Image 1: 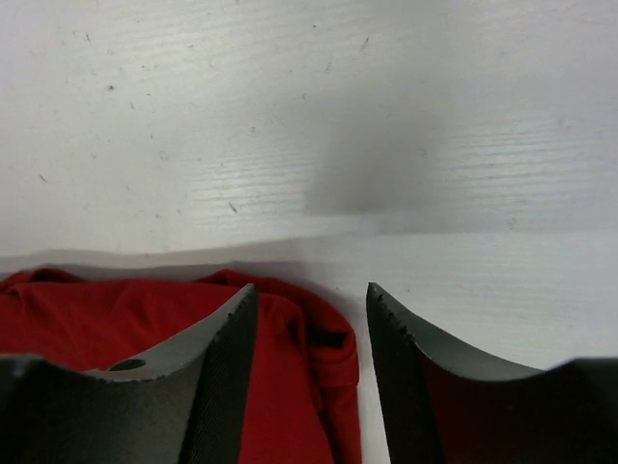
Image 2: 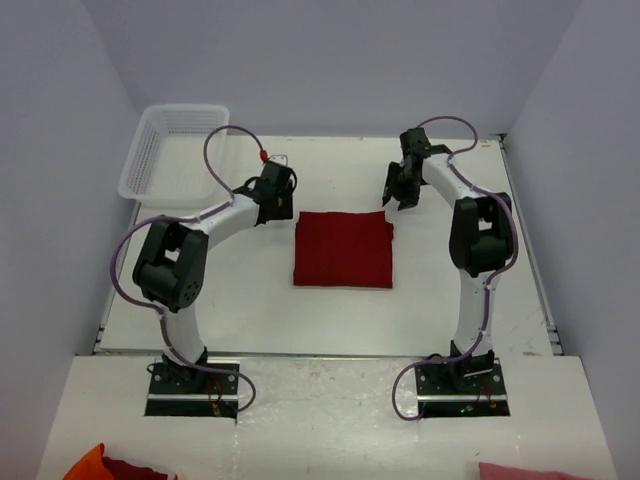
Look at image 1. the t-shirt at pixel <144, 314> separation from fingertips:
3.7 inches
